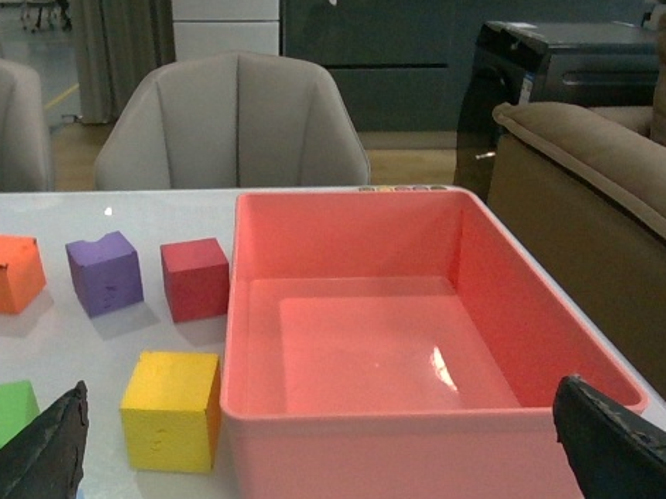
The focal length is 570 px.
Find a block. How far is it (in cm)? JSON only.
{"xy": [171, 400], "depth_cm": 38.4}
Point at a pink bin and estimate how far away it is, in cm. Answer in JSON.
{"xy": [403, 347], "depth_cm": 53.2}
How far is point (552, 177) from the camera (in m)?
1.447
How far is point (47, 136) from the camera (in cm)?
101.6
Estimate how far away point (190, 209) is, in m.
0.817
